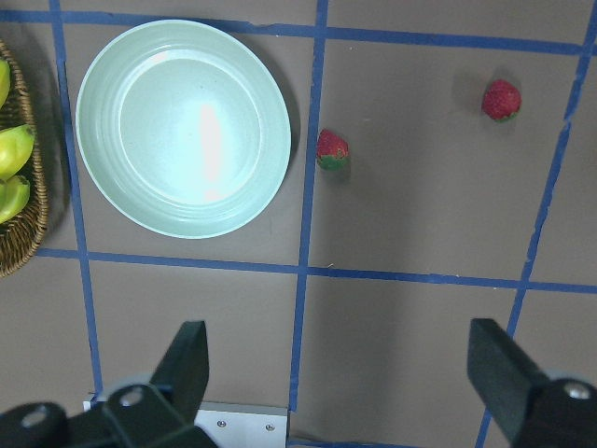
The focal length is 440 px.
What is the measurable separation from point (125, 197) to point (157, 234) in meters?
0.054

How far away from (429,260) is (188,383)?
37.7cm

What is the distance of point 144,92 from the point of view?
0.402m

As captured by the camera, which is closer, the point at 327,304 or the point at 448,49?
the point at 448,49

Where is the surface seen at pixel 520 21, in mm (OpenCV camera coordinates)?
(187, -176, 379)

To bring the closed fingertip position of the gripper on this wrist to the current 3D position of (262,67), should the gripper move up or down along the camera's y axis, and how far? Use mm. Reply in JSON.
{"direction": "up", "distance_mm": 172}

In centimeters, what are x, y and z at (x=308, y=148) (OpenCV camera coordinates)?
(0.2, -7.1, 42.3)

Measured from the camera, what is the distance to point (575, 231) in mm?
445

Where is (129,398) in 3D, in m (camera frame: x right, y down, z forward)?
(-0.039, 0.039, 0.097)

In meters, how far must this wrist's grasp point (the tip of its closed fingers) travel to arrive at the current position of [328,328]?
0.343

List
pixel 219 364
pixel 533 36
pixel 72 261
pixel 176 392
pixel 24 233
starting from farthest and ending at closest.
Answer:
pixel 219 364
pixel 72 261
pixel 24 233
pixel 533 36
pixel 176 392

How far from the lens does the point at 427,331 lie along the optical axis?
0.490m

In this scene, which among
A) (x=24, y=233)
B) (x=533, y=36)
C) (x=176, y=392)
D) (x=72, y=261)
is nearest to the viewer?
(x=176, y=392)

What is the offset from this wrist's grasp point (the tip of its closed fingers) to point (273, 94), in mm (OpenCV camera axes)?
(-40, -152, 228)

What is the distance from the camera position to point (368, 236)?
453 millimetres

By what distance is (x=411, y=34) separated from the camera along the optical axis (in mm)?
385

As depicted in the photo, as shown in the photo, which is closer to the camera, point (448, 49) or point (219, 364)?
point (448, 49)

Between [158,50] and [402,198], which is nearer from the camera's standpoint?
[158,50]

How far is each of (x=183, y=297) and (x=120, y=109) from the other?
8.14 inches

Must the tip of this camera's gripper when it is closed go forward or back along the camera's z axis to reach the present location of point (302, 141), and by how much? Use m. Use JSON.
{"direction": "forward", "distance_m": 0.261}

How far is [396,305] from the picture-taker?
0.480 metres

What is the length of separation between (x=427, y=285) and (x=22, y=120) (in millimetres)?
428

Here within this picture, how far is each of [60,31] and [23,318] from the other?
1.052 feet

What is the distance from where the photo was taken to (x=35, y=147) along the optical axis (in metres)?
0.390

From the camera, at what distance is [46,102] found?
1.359 ft

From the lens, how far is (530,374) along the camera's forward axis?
108 mm

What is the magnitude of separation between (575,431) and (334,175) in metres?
0.359
